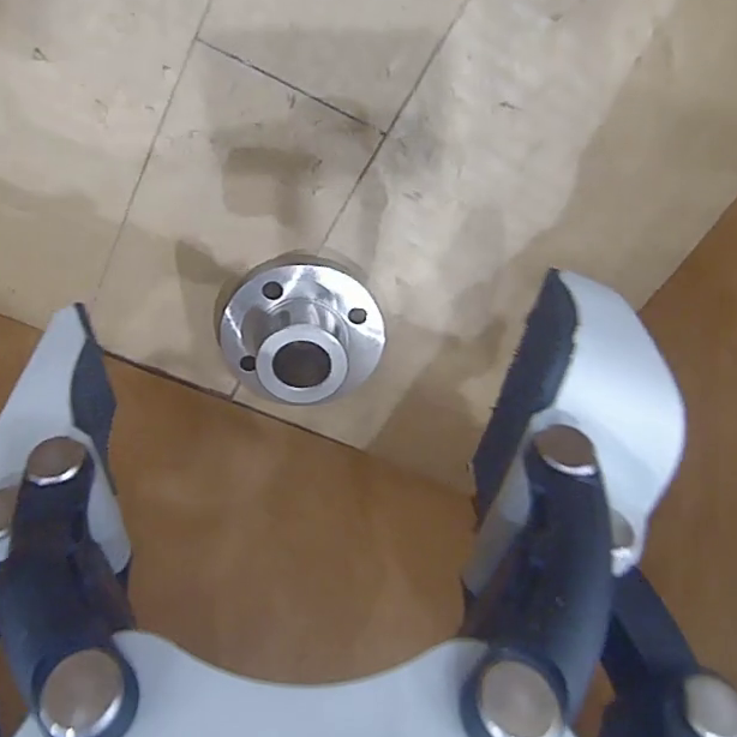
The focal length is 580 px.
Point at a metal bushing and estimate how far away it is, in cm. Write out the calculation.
Position in the image: (300, 329)
Edge pixels: (227, 363), (373, 298)
Span in pixels = √((373 - 227)² + (363 - 298)²) = 160 px
Actual span ≈ 5.3 cm
Depth = focal length × actual span / span in pixels = 580 × 5.3 / 160 = 19.2 cm
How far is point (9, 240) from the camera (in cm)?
18.2
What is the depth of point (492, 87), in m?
0.164
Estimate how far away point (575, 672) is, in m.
0.063
